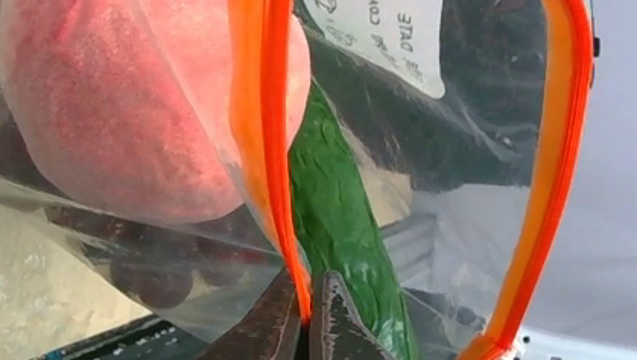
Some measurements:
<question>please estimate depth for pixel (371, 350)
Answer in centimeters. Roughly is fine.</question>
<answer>Pixel (371, 350) sits about 9 centimeters away.</answer>
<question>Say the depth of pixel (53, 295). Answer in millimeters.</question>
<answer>Approximately 362 millimeters.</answer>
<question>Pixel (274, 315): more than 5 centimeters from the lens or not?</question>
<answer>Yes</answer>
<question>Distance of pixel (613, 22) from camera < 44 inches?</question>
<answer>Yes</answer>
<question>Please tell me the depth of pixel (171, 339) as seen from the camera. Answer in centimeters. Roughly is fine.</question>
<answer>It's about 44 centimeters away.</answer>
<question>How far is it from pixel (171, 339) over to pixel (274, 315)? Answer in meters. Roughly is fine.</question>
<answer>Somewhere around 0.36 meters.</answer>
